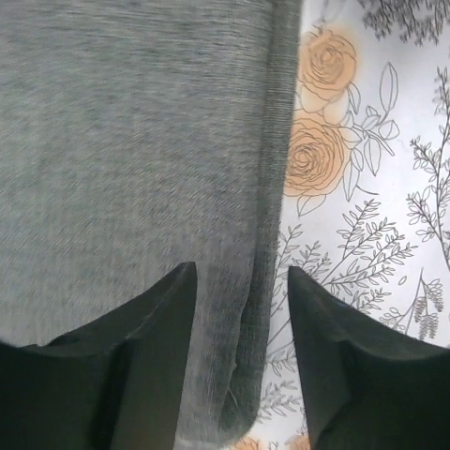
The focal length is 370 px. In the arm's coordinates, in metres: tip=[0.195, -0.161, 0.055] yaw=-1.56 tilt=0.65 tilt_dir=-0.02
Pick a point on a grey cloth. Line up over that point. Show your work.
Grey cloth: at (121, 126)
Where the gripper would land: (239, 251)
Error right in the picture ~ -0.053 m
Error up in the picture ~ 0.059 m
Picture right, in the arm's axes = (cos(yaw), sin(yaw)) = (cos(-1.56), sin(-1.56)) = (0.011, -1.000)
Picture up, in the arm's axes = (-sin(yaw), cos(yaw)) = (1.000, 0.011)
Move = error right * picture right + error up * picture up = -0.053 * (0.011, -1.000) + 0.059 * (1.000, 0.011) = (0.058, 0.054) m
Goal = tip + move = (0.195, -0.161) + (0.058, 0.054) = (0.253, -0.107) m
Length of the move = sqrt(0.058**2 + 0.054**2) = 0.079 m
Lined up to begin with (within 0.02 m)? 0.079 >= 0.02, so no
